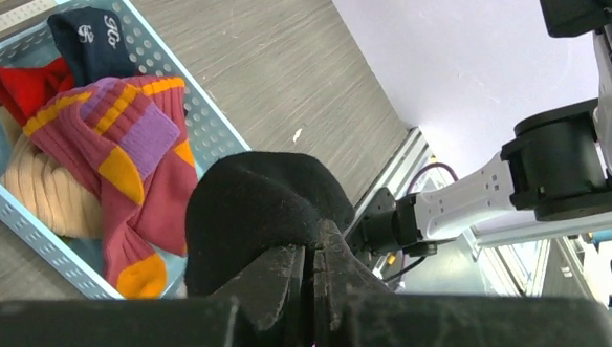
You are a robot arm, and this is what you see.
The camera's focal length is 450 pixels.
(1) What's the distance to the surface at [538, 198] from the camera position? Reply in plain English.
Solution: 40.4 centimetres from the camera.
(2) How far is the surface at [468, 211] from where the picture was taken? Reply in plain English.
Solution: Its depth is about 52.2 centimetres.
(3) What's the 3D distance the surface at [36, 111] to the surface at [78, 209]? Reply in plain English.
Solution: 8.8 centimetres
(4) Which one's nearer, the surface at [197, 124] or the surface at [36, 111]? Reply in plain English.
Solution: The surface at [36, 111], I think.
(5) How far do you reckon the surface at [538, 198] is from the surface at [197, 124]? Reply in plain English.
Solution: Just about 35.3 centimetres.
(6) I'd like to know the distance between the surface at [126, 106] and the surface at [468, 211]. Reply in plain English.
Solution: Roughly 38.2 centimetres in a straight line.
(7) Need depth of the surface at [17, 90] from the camera. Reply in plain English.
Solution: Somewhere near 37.1 centimetres.
(8) Camera-to-surface at [126, 106] range? Reply in plain English.
Solution: 38.5 centimetres from the camera.
